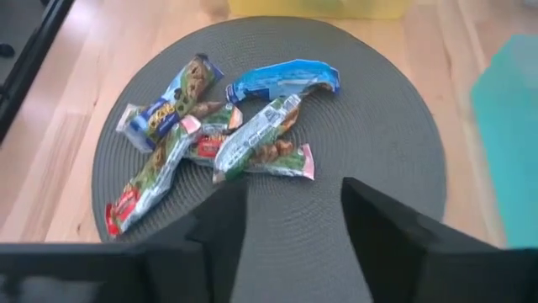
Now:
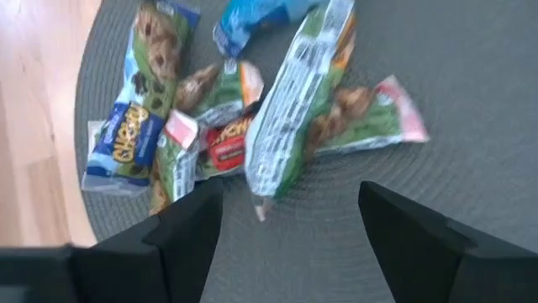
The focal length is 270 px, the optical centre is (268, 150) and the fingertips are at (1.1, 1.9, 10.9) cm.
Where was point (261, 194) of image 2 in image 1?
[219, 169]
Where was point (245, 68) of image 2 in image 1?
[236, 110]
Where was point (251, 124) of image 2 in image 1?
[227, 137]
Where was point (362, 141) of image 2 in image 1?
[282, 168]
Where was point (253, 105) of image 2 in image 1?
[232, 130]
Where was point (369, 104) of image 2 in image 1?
[291, 151]
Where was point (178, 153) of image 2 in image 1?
[183, 135]
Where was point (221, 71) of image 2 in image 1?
[223, 106]
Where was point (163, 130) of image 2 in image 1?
[178, 122]
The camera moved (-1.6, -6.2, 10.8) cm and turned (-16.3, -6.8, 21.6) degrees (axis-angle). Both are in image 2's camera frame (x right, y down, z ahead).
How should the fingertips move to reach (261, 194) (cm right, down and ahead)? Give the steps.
In image 1: (219, 169)
Lens distortion: small
Without the rotation = (219, 169) rotated by (16.3, 6.8, -21.6) degrees = (247, 104)
Parallax in y = 104 - 194 = -90 px
Pixels from centre = 104 - 150 = -46 px
Depth = (focal length * move down - pixels from centre * move ahead) / parallax = (270 * (-6.2) - (-46) * 10.8) / (-90) = (-1674 - (-496.8)) / (-90) = -1177.2 / (-90) = 13.1 cm
Right of the camera = (x - centre x) * depth / focal length = (261 - 268) * 13.1 / 270 = -0.3 cm
Down from the camera = (y - centre y) * depth / focal length = (194 - 150) * 13.1 / 270 = 2.1 cm
Offset = (right, down, depth) - fingertips = (-0.3, 2.1, 13.1) - (1.1, 1.9, 10.9) = (-1.4, 0.2, 2.2) cm
Between the fingers? no
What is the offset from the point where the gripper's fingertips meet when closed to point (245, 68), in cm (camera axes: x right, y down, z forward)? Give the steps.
In image 1: (236, 110)
Lens distortion: small
Without the rotation = (236, 110) rotated by (16.3, 6.8, -21.6) degrees = (238, 39)
Parallax in y = 39 - 68 = -29 px
Pixels from centre = 39 - 150 = -111 px
Depth = (focal length * move down - pixels from centre * move ahead) / parallax = (270 * (-6.2) - (-111) * 10.8) / (-29) = (-1674 - (-1198.8)) / (-29) = -475.2 / (-29) = 16.4 cm
Right of the camera = (x - centre x) * depth / focal length = (245 - 268) * 16.4 / 270 = -1.4 cm
Down from the camera = (y - centre y) * depth / focal length = (68 - 150) * 16.4 / 270 = -5.0 cm
Offset = (right, down, depth) - fingertips = (-1.4, -5.0, 16.4) - (1.1, 1.9, 10.9) = (-2.5, -6.9, 5.5) cm
Between the fingers? no
